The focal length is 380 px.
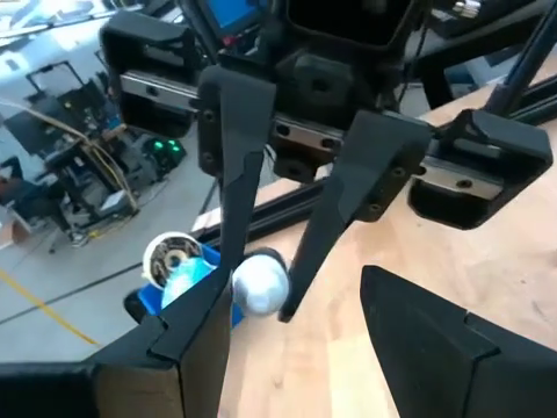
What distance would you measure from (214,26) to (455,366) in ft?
3.018

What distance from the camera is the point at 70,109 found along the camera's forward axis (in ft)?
13.158

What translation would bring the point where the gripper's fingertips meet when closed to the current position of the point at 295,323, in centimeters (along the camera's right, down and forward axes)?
(1.3, 10.1, 29.0)

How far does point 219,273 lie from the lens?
0.099m

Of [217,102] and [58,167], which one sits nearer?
[217,102]

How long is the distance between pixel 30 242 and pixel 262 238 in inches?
234.37

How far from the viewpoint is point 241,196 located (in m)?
0.132

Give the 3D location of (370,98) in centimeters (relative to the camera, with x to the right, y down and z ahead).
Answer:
(3.8, -4.6, 15.7)

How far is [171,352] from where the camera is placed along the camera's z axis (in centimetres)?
5.9

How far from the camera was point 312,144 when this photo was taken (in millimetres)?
173

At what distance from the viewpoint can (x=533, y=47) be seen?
43.5 cm

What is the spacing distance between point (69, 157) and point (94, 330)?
2336mm

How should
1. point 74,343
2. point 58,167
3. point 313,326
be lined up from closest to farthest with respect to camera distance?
point 313,326 < point 74,343 < point 58,167

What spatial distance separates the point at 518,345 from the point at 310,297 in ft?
1.199

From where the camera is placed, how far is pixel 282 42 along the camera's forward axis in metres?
0.156

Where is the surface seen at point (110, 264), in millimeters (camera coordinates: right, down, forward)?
(-1454, 478, 3173)

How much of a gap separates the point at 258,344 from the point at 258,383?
0.049 metres

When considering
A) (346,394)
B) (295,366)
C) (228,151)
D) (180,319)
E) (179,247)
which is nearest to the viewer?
(180,319)

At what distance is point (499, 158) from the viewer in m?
0.162

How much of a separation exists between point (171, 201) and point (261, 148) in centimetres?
375.3

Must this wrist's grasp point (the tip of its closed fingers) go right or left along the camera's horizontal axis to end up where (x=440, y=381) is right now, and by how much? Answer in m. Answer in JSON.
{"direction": "right", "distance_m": 0.024}

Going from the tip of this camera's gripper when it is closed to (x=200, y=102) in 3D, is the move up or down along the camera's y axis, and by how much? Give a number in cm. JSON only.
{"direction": "up", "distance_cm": 6.4}

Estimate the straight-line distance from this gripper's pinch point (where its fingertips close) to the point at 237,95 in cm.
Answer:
7.5

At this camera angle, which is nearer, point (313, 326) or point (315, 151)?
point (315, 151)

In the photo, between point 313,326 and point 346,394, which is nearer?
point 346,394

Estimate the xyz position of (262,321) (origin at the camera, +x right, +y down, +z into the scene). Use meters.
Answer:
(-0.019, 0.128, 0.427)

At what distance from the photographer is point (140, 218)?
3.758 meters
